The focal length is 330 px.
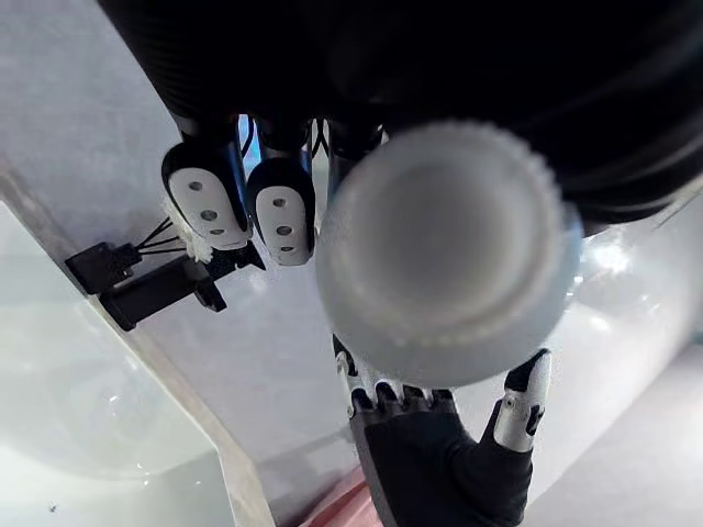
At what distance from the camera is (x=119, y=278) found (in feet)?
1.191

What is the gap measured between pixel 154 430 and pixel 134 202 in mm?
279

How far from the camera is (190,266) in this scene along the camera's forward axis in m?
0.397

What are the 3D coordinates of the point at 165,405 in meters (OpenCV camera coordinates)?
(-0.231, 0.158, 0.393)

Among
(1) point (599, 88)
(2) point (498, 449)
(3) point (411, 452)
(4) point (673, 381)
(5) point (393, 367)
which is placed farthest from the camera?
(4) point (673, 381)

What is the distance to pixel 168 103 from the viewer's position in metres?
0.068

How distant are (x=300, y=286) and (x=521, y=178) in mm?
535

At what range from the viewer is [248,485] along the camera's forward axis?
55.6 centimetres

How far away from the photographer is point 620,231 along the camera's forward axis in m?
0.878

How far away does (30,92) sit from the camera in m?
0.341

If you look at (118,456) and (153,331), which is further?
(153,331)

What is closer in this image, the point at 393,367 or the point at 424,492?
the point at 393,367

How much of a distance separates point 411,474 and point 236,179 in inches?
6.63

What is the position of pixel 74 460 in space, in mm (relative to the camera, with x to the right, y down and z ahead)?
(-292, 193, 335)

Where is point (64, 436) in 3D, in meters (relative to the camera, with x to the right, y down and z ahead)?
(-0.295, 0.164, 0.327)

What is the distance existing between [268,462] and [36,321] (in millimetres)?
488

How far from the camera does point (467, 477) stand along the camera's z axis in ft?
0.527

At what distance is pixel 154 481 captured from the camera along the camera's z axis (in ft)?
1.274

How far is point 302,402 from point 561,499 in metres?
0.872

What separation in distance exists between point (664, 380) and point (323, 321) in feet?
4.138

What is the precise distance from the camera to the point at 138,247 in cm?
43.0

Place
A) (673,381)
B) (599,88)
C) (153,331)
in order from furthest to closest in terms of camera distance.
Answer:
1. (673,381)
2. (153,331)
3. (599,88)

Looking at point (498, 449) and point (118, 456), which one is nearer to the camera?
point (498, 449)
